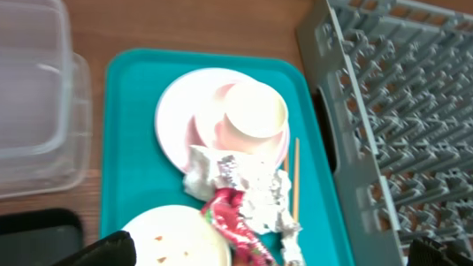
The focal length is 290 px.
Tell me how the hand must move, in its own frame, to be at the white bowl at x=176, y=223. Left: 10.9 centimeters, down: 15.3 centimeters and forward: 18.4 centimeters
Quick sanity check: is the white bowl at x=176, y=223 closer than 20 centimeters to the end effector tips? No
